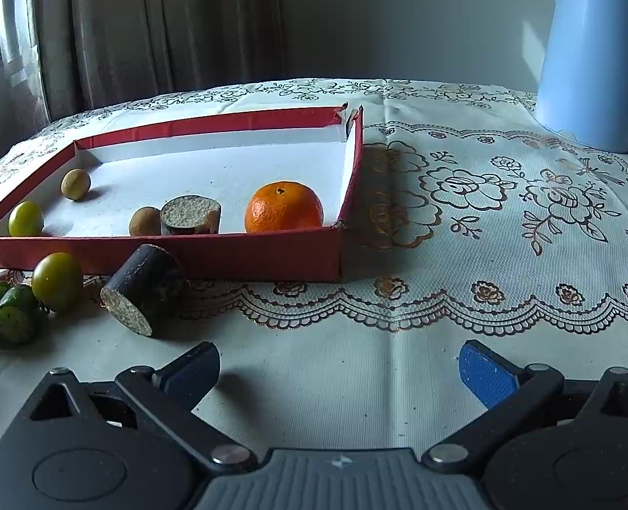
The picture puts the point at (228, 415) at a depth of 137 mm.
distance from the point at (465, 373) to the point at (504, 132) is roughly 323 mm
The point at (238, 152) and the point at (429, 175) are 172 mm apart.
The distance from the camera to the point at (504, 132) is 353 mm.
